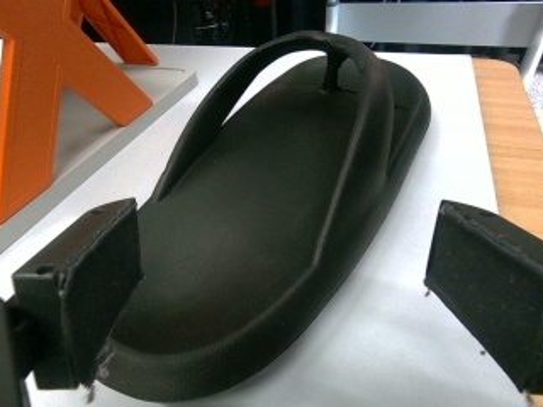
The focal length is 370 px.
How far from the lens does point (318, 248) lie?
13.7cm

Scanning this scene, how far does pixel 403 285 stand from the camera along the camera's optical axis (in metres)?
0.157

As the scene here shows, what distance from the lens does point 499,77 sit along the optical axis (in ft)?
1.170

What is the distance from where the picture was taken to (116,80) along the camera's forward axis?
0.778ft

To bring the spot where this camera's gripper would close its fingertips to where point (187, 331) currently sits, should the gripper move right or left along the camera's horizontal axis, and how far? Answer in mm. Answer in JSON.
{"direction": "left", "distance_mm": 29}

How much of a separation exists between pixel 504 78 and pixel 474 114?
0.122 metres

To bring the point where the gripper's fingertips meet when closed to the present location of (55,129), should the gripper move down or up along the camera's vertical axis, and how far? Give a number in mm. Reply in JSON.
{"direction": "up", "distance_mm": 47}

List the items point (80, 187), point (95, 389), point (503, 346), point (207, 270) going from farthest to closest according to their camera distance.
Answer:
point (80, 187) > point (207, 270) > point (95, 389) > point (503, 346)

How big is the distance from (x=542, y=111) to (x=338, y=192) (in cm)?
190.5

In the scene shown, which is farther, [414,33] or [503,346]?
[414,33]

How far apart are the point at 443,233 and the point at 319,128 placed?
139 millimetres

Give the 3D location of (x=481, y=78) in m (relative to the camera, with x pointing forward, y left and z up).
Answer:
(0.355, -0.194, 0.116)

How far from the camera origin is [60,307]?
0.060 meters

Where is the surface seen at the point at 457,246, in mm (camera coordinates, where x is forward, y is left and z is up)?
(92, -45, -10)

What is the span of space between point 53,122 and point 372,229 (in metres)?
0.174

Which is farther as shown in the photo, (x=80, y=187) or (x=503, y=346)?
(x=80, y=187)

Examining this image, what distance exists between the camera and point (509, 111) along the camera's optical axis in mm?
306

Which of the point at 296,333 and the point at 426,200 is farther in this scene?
the point at 426,200

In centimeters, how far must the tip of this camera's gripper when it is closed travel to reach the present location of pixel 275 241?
3.9

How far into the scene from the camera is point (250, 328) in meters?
0.116

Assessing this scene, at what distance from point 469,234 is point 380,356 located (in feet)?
0.218

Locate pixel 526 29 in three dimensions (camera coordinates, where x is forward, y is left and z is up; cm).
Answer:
(135.8, -89.9, 61.5)

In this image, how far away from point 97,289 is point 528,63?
1756 millimetres

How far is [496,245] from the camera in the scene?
0.080m

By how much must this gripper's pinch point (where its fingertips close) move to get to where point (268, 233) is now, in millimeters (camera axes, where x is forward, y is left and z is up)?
(42, 3, -6)

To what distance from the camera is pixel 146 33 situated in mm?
1577

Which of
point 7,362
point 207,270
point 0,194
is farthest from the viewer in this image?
point 0,194
